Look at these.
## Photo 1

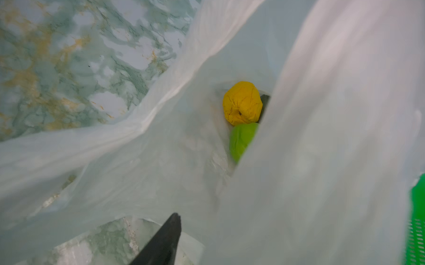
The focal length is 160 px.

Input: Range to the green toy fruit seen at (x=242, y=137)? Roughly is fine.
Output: 10 inches from the camera.
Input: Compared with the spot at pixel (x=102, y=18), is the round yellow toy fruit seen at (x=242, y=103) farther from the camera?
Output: No
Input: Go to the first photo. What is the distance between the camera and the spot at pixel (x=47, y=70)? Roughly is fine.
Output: Estimated at 10 inches.
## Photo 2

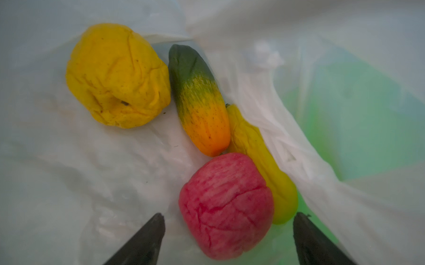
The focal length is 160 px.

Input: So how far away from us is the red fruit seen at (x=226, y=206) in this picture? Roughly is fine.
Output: Its depth is about 4 inches.
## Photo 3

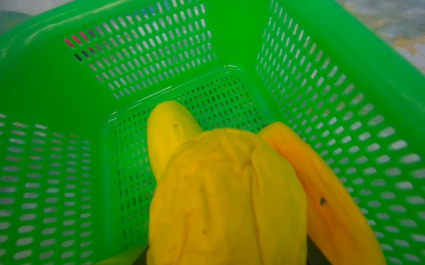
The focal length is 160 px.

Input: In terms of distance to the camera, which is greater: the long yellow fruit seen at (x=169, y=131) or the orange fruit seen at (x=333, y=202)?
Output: The long yellow fruit.
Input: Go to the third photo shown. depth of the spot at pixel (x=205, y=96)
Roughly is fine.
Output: 8 inches, roughly.
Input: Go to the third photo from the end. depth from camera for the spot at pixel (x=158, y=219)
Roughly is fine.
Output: It's 9 inches away.
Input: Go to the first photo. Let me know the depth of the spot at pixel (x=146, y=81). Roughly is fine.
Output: Its depth is about 11 inches.
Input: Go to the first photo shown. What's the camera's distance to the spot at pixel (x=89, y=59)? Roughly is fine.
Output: Around 11 inches.
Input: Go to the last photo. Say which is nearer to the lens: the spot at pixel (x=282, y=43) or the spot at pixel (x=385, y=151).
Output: The spot at pixel (x=385, y=151), it seems.
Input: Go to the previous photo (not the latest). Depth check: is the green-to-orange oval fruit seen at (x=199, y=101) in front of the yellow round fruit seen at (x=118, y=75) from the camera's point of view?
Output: No
